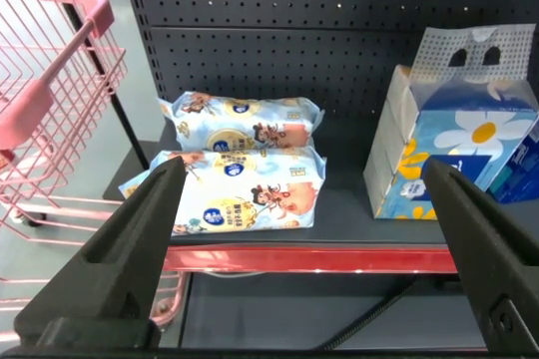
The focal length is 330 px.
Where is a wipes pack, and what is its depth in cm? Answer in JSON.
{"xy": [252, 187], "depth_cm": 39.9}
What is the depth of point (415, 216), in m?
0.485
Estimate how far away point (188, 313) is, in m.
0.793
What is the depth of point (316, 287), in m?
0.838
